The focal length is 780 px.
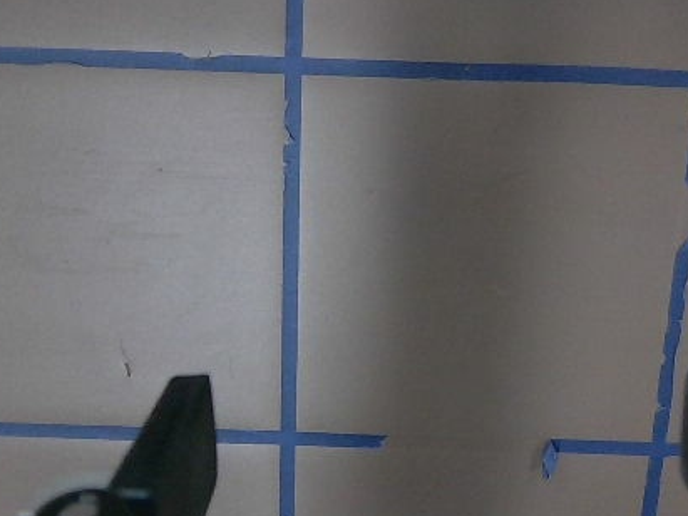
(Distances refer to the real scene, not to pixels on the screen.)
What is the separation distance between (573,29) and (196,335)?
291mm

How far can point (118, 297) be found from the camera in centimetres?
49.1

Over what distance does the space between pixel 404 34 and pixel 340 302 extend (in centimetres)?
16.6

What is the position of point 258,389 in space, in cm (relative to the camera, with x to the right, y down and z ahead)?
(-5.3, 8.2, 50.5)

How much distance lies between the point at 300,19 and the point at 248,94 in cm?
5.3

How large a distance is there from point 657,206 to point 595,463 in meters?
0.172

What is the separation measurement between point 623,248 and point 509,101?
0.375 ft

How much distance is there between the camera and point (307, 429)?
1.680ft

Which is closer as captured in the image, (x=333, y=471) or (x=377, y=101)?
(x=377, y=101)

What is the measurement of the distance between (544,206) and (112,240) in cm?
26.0

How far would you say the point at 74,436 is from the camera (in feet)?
1.710

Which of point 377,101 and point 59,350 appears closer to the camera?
point 377,101

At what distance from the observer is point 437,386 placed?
49.9 centimetres

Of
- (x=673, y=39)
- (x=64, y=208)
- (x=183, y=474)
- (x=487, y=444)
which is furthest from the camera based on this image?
(x=487, y=444)

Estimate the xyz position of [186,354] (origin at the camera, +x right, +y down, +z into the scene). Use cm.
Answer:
(-9.8, 5.9, 50.0)

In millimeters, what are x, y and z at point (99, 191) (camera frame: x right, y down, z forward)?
(-145, -40, 472)

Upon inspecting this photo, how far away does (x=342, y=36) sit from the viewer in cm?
43.9

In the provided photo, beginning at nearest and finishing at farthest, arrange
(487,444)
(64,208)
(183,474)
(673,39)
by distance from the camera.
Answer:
(183,474) → (673,39) → (64,208) → (487,444)

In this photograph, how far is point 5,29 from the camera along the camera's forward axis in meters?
0.448

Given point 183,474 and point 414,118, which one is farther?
point 414,118

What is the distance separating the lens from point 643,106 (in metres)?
0.440

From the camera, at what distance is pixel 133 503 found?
0.370 feet

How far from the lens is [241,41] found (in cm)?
44.3
